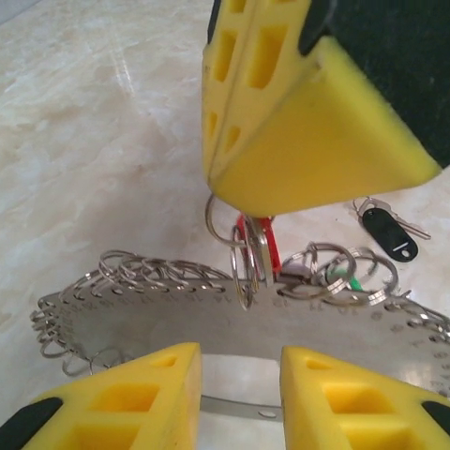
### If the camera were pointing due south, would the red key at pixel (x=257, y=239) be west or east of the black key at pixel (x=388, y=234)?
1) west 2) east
2) east

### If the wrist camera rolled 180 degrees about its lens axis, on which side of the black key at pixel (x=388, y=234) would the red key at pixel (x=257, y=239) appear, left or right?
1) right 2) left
1) right

